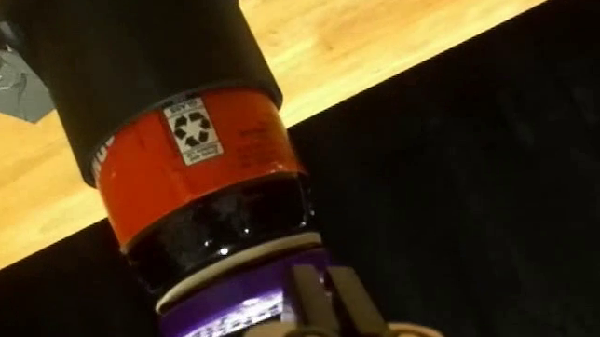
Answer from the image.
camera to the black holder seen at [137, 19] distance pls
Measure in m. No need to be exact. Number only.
0.23

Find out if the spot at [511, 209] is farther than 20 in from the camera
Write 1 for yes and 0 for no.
1

